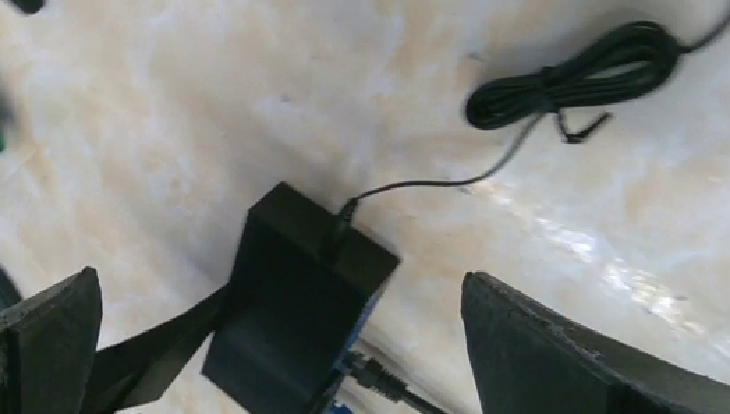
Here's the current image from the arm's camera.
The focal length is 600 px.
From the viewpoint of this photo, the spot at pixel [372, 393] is 322mm away.
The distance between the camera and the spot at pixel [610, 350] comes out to 101mm.
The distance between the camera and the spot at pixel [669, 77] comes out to 176mm.
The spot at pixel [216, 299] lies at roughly 302mm from the camera.
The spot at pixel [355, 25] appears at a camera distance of 223mm.
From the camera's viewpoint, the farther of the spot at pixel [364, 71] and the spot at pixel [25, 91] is the spot at pixel [25, 91].
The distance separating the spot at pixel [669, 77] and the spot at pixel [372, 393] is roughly 214mm.
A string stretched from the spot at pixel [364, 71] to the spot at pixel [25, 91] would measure 235mm.
